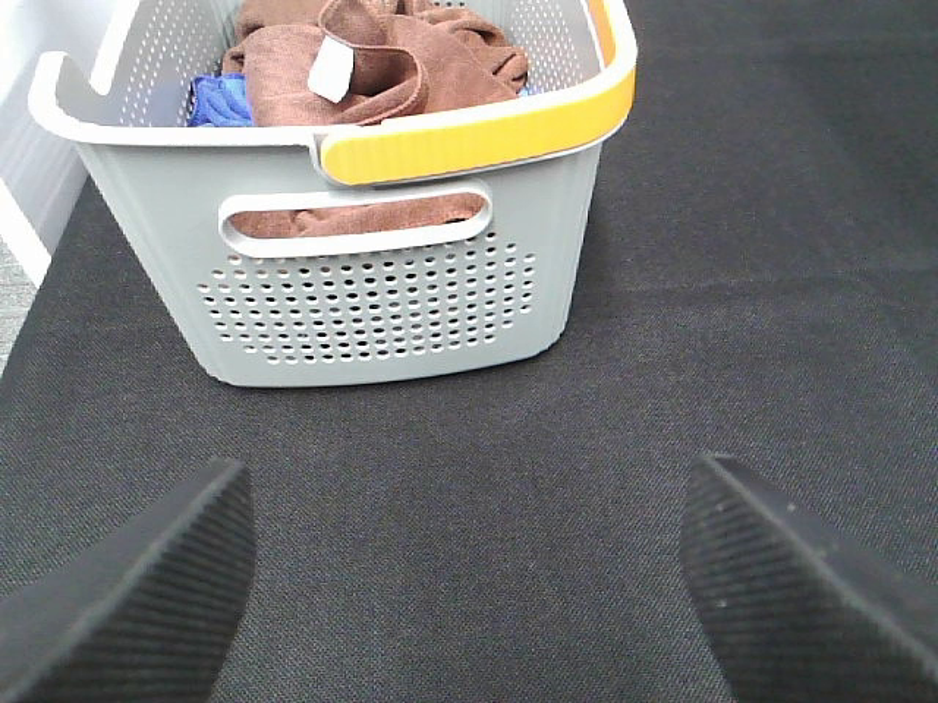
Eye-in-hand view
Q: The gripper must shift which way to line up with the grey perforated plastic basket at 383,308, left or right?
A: Left.
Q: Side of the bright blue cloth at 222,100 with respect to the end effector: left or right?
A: Left.
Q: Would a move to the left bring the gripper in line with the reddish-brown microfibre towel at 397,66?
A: Yes.
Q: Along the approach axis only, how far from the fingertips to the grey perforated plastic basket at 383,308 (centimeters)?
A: 24.8 centimeters.
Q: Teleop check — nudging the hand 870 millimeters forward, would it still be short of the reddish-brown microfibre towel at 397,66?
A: No.
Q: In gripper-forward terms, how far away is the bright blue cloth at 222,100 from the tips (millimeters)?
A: 414 millimeters.
